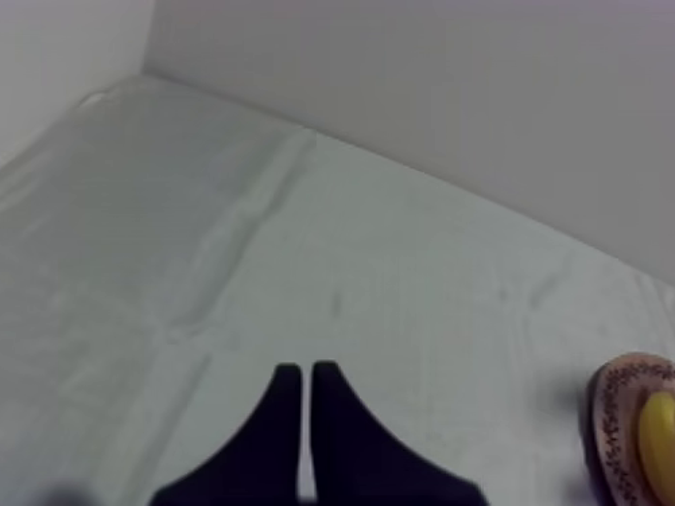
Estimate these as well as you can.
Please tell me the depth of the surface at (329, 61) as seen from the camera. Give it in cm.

Approximately 61.9 cm.

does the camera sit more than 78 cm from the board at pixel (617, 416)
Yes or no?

No.

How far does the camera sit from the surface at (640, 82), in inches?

Approximately 22.8 in.

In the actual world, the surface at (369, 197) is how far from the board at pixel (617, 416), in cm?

Approximately 34.7 cm.

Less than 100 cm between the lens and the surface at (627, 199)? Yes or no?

Yes.

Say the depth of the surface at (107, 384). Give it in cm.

Approximately 29.7 cm.

